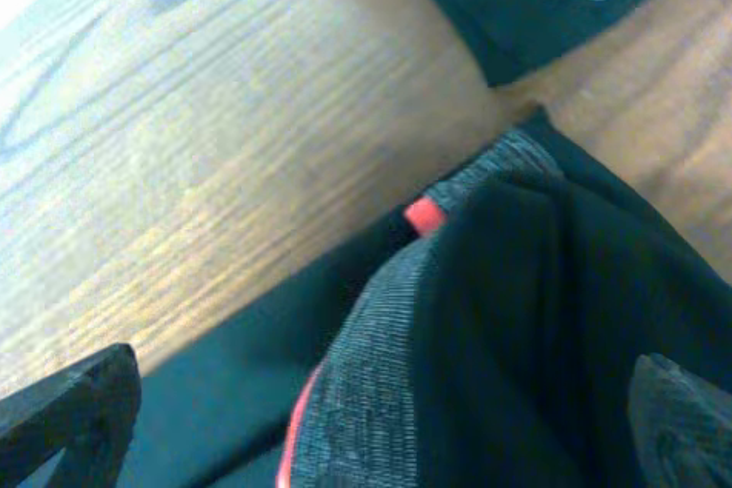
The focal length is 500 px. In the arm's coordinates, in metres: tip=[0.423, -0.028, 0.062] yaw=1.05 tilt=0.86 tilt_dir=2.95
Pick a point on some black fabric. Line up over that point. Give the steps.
Black fabric: at (520, 23)
Spot straight below the gripper: (437, 395)
Offset right in the image ≈ 0.030 m
Offset up in the image ≈ 0.129 m
Image right, in the arm's axes = (cos(yaw), sin(yaw)) = (cos(1.05), sin(1.05)) = (0.498, 0.867)
Image up, in the arm's axes = (-sin(yaw), cos(yaw)) = (-0.867, 0.498)
Move = offset right × image right + offset up × image up = 0.030 × (0.498, 0.867) + 0.129 × (-0.867, 0.498) = (-0.097, 0.090) m
Goal = tip + move = (0.423, -0.028) + (-0.097, 0.090) = (0.326, 0.062) m
Distance to move = √((-0.097)² + 0.090²) = 0.132 m
Lined up already (within 0.02 m)? 0.132 ≥ 0.02, so no
